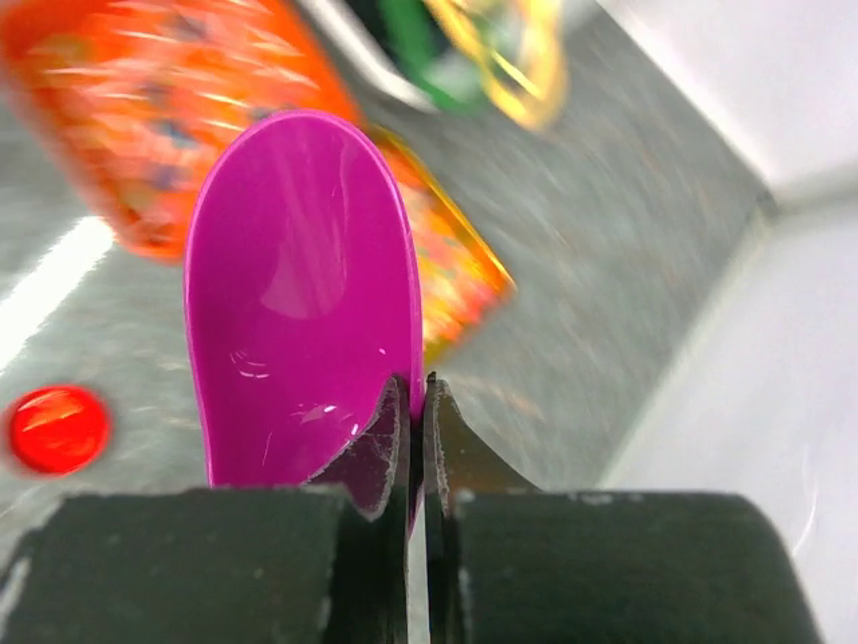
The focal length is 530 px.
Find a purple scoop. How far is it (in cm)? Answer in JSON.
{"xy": [302, 287], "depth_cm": 14.1}
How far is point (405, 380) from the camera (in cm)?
14.3
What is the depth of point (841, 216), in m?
0.53
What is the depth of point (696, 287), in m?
0.55
